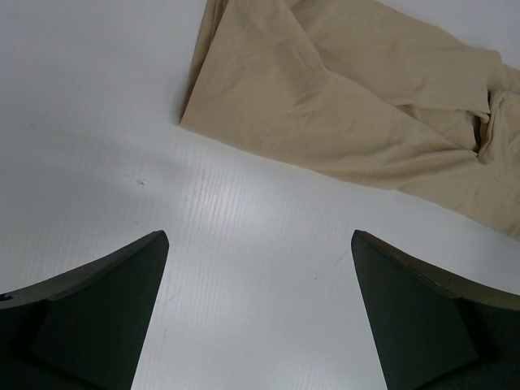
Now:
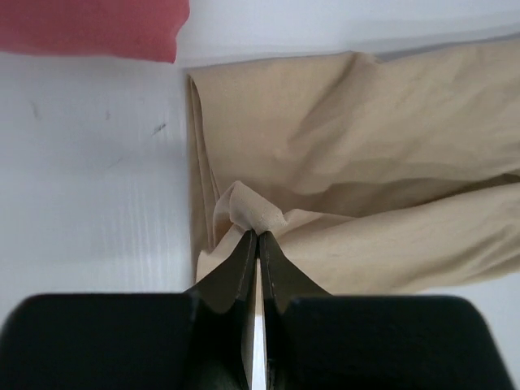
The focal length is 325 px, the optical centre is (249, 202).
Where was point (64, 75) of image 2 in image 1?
out of view
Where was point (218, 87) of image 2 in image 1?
out of view
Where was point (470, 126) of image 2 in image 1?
[390, 68]
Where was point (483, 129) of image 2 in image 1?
[397, 74]
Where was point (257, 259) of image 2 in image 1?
on the gripper
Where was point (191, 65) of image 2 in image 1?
out of view
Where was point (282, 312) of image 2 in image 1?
on the gripper
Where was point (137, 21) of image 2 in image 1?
out of view
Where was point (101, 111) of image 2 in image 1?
out of view
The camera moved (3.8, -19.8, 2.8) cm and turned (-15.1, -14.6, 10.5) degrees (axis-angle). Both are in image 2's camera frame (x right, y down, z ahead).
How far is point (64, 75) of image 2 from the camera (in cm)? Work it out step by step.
In image 1: out of view, so can't triangulate
Depth ≈ 16.7 cm
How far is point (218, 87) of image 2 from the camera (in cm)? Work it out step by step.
In image 1: out of view, so can't triangulate
Depth ≈ 17.8 cm
